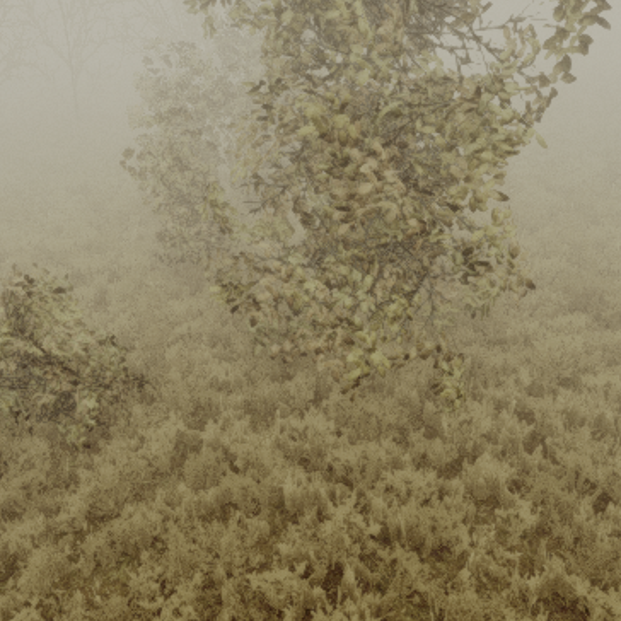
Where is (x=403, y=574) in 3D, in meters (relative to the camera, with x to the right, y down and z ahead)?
(0.80, 2.28, 5.32)

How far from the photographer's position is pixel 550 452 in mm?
7011

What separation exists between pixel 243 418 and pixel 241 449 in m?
0.95

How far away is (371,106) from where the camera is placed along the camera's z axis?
5.61m

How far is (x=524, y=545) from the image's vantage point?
5957 millimetres

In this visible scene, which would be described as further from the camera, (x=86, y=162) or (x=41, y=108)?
(x=41, y=108)

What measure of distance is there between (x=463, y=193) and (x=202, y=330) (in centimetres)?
497

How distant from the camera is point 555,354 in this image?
7650mm

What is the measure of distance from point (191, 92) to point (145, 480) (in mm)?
9852

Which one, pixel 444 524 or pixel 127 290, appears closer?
pixel 444 524

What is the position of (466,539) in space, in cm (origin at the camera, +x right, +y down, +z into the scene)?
(145, 211, 566)

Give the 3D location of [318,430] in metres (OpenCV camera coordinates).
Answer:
(0.07, 1.36, 6.76)

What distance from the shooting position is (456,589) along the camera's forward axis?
5.03m

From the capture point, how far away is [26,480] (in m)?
5.86

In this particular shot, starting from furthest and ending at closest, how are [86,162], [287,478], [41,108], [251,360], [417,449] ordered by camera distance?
[41,108], [86,162], [251,360], [417,449], [287,478]

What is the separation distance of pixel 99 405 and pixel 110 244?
225 inches

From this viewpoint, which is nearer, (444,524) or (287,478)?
(444,524)

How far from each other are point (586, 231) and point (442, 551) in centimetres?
882

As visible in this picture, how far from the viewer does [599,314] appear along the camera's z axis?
948 centimetres

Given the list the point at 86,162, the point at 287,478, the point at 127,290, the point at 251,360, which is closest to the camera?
the point at 287,478

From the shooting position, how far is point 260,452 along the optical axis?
248 inches

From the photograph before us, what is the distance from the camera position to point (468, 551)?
5.70m
